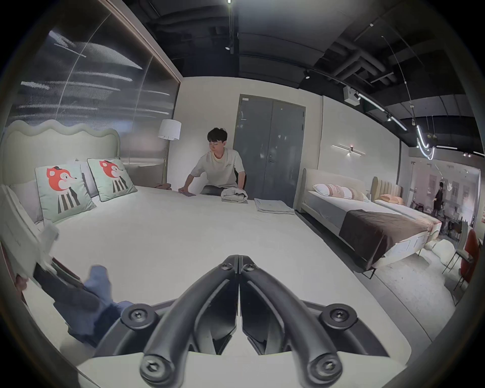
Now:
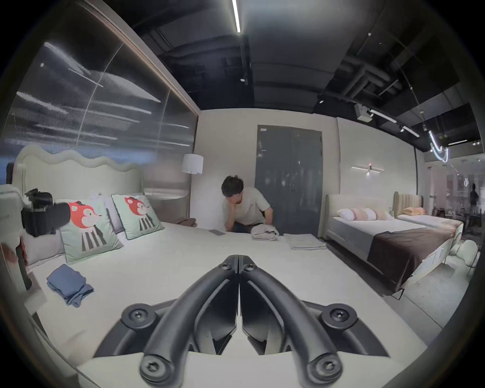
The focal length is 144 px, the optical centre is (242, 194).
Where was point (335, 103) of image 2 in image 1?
[323, 82]
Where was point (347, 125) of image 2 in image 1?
[333, 105]
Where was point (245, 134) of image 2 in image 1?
[226, 103]
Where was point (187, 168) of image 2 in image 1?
[164, 134]
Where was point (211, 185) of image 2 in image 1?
[188, 151]
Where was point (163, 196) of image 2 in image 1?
[140, 165]
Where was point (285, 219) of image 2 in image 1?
[261, 190]
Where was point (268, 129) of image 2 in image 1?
[250, 99]
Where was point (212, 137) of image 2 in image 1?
[192, 104]
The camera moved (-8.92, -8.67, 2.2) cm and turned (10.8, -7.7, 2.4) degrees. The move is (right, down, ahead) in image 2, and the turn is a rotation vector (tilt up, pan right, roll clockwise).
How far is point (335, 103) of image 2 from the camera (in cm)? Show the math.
Same point in image 1: (323, 82)
Lens distortion: too large to triangulate
Estimated depth ≈ 259.9 cm
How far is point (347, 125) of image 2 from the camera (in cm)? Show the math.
Same point in image 1: (333, 105)
Lens distortion: too large to triangulate
Estimated depth ≈ 256.3 cm
